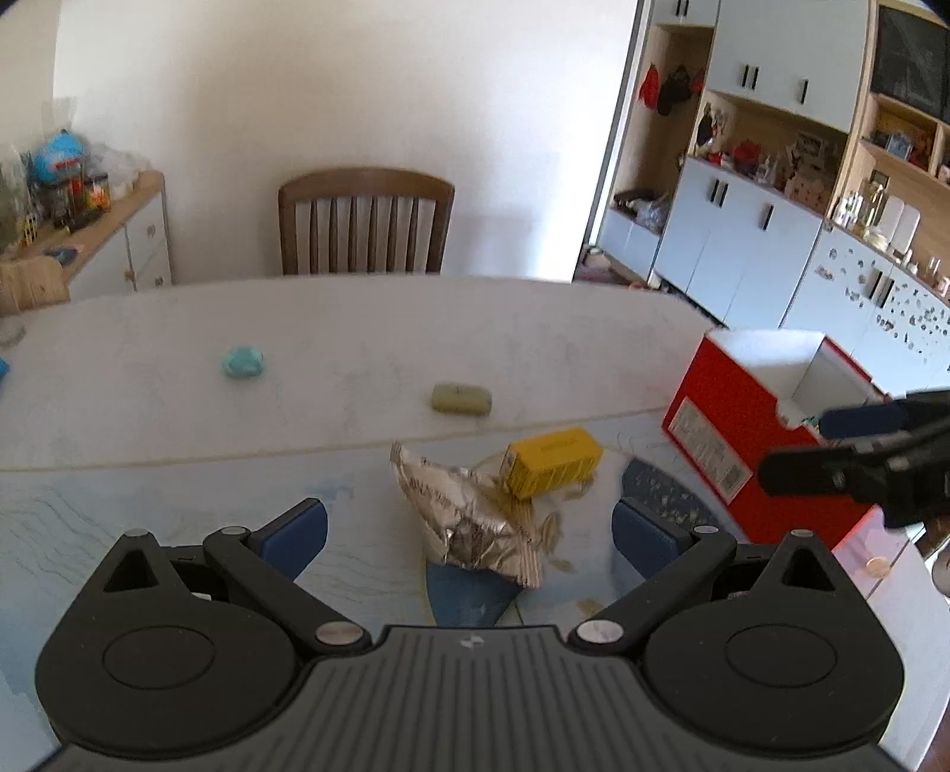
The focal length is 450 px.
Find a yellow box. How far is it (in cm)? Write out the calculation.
Pixel: (539, 465)
Endpoints: (542, 435), (559, 487)
Size in pixels = sqrt((559 - 542)**2 + (487 - 435)**2) = 55 px
Real size ~ 4.0 cm
Distance = focal length * real size / size in pixels = 450 * 4.0 / 55 = 32.7 cm
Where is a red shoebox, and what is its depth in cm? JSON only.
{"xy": [757, 392], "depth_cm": 29.7}
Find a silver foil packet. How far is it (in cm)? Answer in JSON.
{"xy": [473, 524], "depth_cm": 24.1}
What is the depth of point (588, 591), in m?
0.261
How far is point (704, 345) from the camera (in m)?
0.343
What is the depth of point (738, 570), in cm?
8.0
